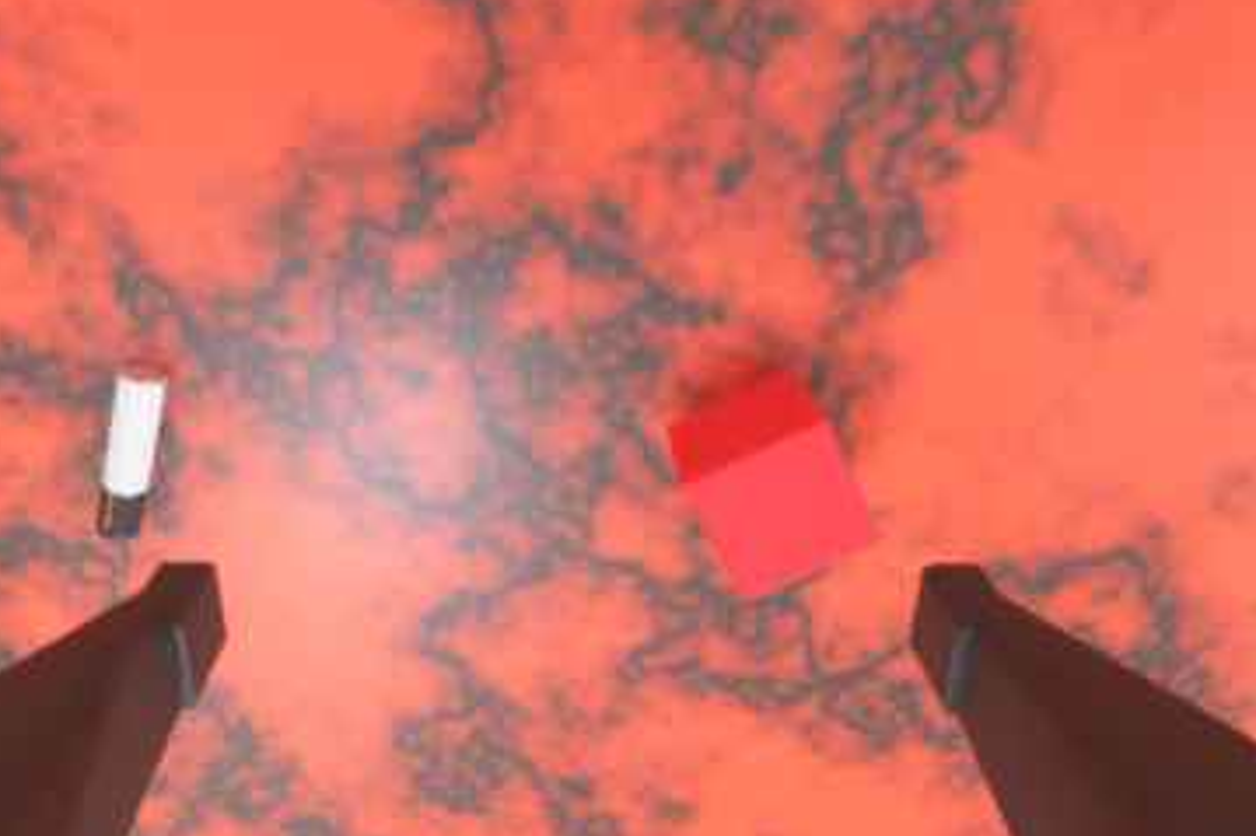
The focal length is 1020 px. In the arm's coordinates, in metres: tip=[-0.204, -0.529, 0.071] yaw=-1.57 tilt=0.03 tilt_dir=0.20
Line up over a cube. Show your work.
Cube: at (771, 484)
Going straight down, the gripper lands at: (567, 383)
Offset right in the picture ~ 0.043 m
Offset up in the picture ~ -0.011 m
Picture right, in the arm's axes = (cos(yaw), sin(yaw)) = (cos(-1.57), sin(-1.57)) = (0.001, -1.000)
Picture up, in the arm's axes = (-sin(yaw), cos(yaw)) = (1.000, 0.001)
Move = offset right * picture right + offset up * picture up = 0.043 * (0.001, -1.000) + (-0.011) * (1.000, 0.001) = (-0.011, -0.043) m
New position = tip + move = (-0.204, -0.529) + (-0.011, -0.043) = (-0.215, -0.572) m
Length of the move = sqrt((-0.011)**2 + (-0.043)**2) = 0.044 m
Lined up to begin with (within 0.02 m)? 0.044 >= 0.02, so no
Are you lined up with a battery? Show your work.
Battery: at (131, 452)
Going straight down, the gripper lands at: (567, 383)
Offset right in the picture ~ -0.105 m
Offset up in the picture ~ -0.015 m
Picture right, in the arm's axes = (cos(yaw), sin(yaw)) = (cos(-1.57), sin(-1.57)) = (0.001, -1.000)
Picture up, in the arm's axes = (-sin(yaw), cos(yaw)) = (1.000, 0.001)
Move = offset right * picture right + offset up * picture up = -0.105 * (0.001, -1.000) + (-0.015) * (1.000, 0.001) = (-0.015, 0.105) m
New position = tip + move = (-0.204, -0.529) + (-0.015, 0.105) = (-0.219, -0.424) m
Length of the move = sqrt((-0.015)**2 + 0.105**2) = 0.106 m
Lined up (within 0.02 m)? 0.106 >= 0.02, so no
